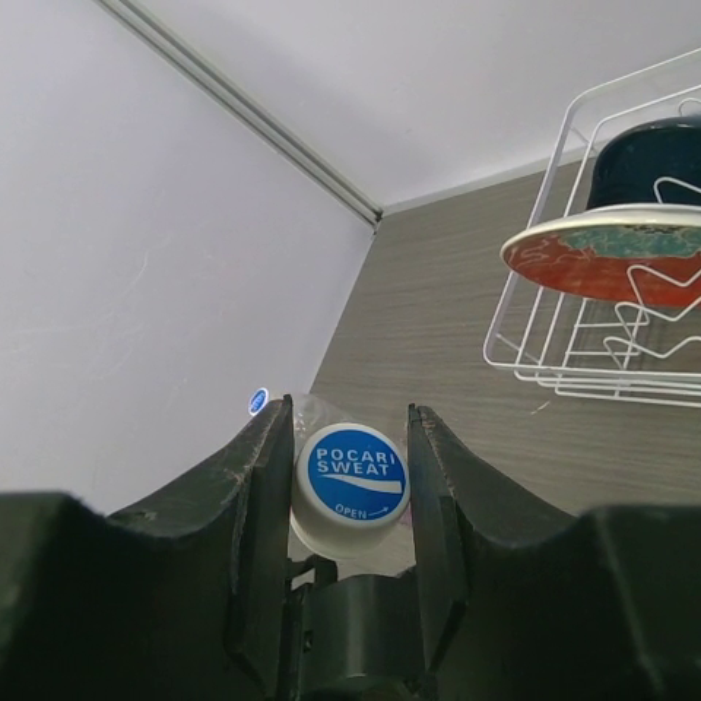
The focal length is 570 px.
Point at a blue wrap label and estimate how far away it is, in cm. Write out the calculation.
Pixel: (357, 470)
Opposite edges: (308, 475), (405, 475)
Size in the image = 405 - 308 = 97 px
Real size: about 2.4 cm
Depth = focal length * real size / size in the image = 570 * 2.4 / 97 = 14.1 cm
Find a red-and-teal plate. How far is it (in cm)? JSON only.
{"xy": [584, 254], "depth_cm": 45.1}
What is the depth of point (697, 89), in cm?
57.2
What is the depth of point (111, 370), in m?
0.796
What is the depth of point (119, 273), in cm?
80.0
